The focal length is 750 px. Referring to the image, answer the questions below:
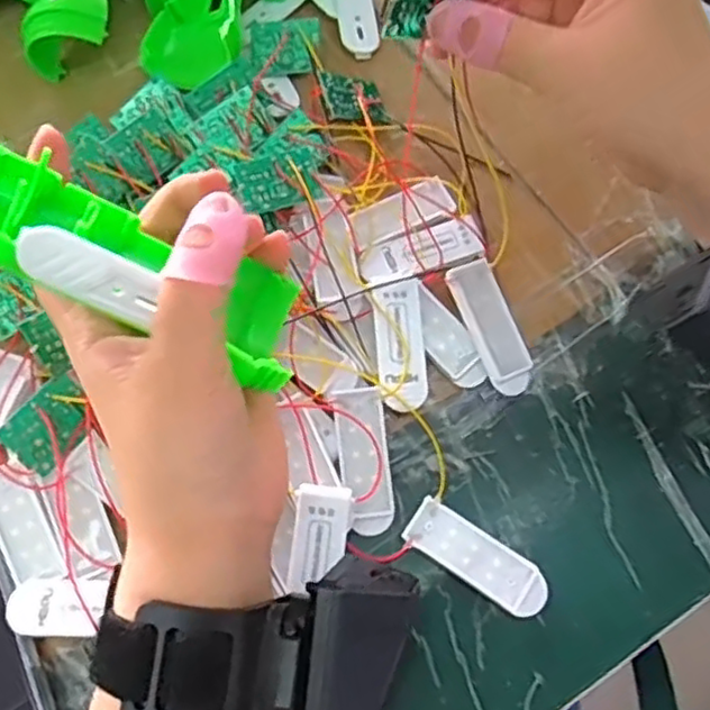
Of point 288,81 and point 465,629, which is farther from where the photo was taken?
point 288,81

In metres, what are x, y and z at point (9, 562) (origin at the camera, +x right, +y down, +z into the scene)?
(-0.134, 0.081, 0.290)

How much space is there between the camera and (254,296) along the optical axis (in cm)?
26.4

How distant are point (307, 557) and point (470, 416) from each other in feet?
0.300

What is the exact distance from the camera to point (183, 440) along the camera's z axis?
0.217m

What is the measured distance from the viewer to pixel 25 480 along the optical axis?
0.965 feet

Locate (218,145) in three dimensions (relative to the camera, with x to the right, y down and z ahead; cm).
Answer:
(-6.2, -9.5, 33.8)

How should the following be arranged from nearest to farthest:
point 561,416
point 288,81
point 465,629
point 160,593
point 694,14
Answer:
point 160,593 < point 694,14 < point 465,629 < point 561,416 < point 288,81

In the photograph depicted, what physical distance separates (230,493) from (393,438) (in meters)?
0.104

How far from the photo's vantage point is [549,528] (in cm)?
29.9

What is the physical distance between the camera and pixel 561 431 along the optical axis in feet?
1.029

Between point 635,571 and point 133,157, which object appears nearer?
point 635,571

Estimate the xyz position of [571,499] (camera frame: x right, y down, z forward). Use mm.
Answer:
(88, 59, 302)

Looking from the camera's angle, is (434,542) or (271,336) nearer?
(271,336)

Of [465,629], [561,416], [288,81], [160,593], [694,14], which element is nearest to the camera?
[160,593]

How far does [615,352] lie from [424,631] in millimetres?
144

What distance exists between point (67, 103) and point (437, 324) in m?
0.226

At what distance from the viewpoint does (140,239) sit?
0.807 feet

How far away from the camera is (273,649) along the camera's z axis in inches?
9.23

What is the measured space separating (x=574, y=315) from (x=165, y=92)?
0.221 metres

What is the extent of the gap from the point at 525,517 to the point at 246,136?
0.214 m

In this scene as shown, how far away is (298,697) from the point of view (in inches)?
9.11

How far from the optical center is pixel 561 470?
30.8 cm
